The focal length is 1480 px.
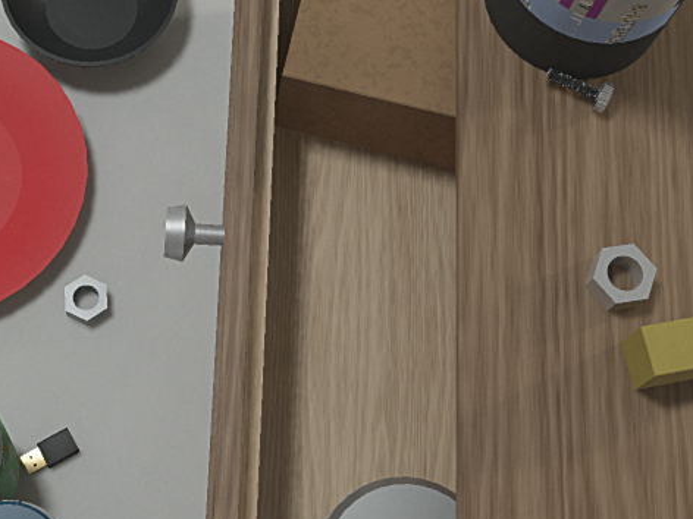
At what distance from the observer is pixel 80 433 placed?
90.1cm

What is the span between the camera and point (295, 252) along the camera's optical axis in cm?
75.3

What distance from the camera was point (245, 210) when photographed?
67.2 cm

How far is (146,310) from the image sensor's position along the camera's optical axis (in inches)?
36.57

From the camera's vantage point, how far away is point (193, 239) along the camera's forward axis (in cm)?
70.2

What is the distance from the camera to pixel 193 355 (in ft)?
3.03

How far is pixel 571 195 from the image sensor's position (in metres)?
0.69

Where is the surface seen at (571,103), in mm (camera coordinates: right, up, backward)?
(106, 74, -699)

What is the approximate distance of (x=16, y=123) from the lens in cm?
94.6

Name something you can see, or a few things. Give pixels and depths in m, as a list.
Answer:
- nut [80, 288]: 0.917 m
